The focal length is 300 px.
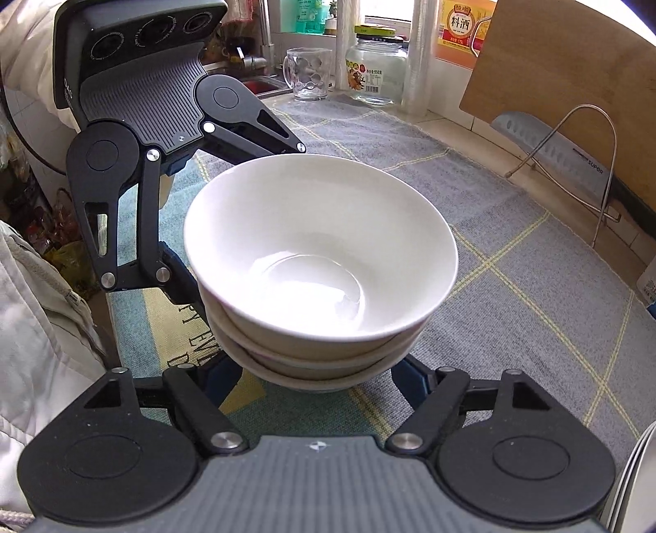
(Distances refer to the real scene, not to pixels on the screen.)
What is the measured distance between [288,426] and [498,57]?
18.92 inches

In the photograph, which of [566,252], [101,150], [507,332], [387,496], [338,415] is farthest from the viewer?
[566,252]

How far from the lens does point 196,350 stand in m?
0.18

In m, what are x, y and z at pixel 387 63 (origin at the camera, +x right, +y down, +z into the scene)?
(0.118, -0.361, 0.419)

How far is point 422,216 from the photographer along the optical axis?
12.6cm

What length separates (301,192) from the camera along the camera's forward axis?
0.14 meters

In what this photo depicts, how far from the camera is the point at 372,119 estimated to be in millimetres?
413

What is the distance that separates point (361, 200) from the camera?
142 mm

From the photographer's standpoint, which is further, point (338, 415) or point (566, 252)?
point (566, 252)

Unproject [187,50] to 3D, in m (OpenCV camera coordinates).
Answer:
(-0.075, -0.131, 0.130)

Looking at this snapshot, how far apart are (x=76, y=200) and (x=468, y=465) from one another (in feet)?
0.56

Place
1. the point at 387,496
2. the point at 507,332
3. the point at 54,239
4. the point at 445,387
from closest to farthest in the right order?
the point at 387,496 → the point at 445,387 → the point at 507,332 → the point at 54,239

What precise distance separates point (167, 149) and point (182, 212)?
5.62 inches

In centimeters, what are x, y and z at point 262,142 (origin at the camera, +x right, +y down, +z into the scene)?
(-3.4, -8.5, 17.8)

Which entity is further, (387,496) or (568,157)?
(568,157)

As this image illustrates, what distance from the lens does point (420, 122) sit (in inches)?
16.95

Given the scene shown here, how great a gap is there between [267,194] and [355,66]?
1.491 feet

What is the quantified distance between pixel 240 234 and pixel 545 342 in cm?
21.2

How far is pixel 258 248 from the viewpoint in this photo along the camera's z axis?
0.14 m

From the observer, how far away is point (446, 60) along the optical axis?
0.40 metres

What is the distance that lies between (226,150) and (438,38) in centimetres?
44.3

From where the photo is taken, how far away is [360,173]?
5.47 inches

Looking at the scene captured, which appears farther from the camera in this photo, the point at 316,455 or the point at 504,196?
the point at 504,196
